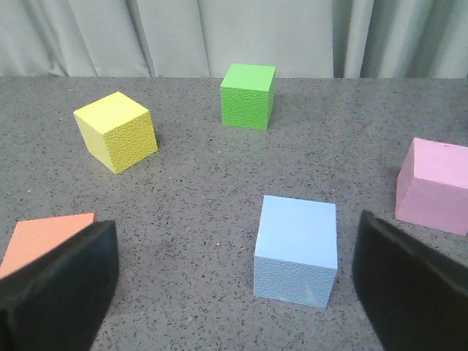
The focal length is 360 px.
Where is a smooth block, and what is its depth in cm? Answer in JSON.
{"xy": [296, 262], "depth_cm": 25.9}
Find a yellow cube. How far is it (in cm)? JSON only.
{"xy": [115, 126], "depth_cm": 38.6}
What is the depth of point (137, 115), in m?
0.401
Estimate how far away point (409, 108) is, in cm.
50.2
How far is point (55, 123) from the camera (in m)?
0.497
